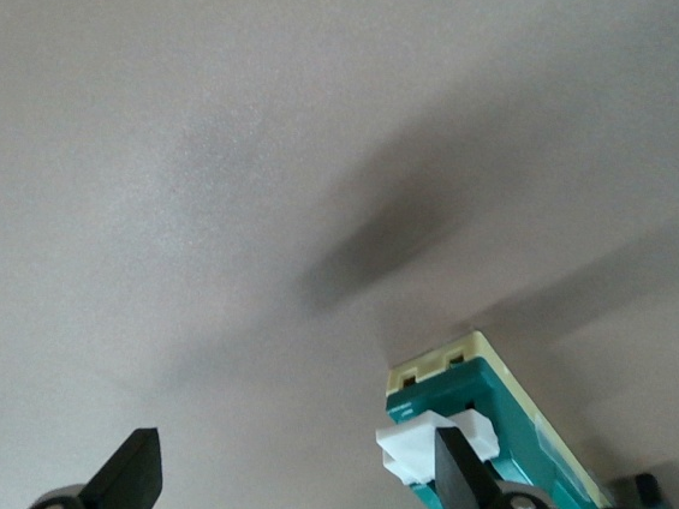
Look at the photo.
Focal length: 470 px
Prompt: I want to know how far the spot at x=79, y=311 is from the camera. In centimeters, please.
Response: 22.3

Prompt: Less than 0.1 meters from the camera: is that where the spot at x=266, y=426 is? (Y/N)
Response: N.

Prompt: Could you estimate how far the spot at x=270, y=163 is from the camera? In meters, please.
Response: 0.170

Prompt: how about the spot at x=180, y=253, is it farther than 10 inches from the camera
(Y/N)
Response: N.

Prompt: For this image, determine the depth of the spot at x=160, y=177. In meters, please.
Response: 0.181

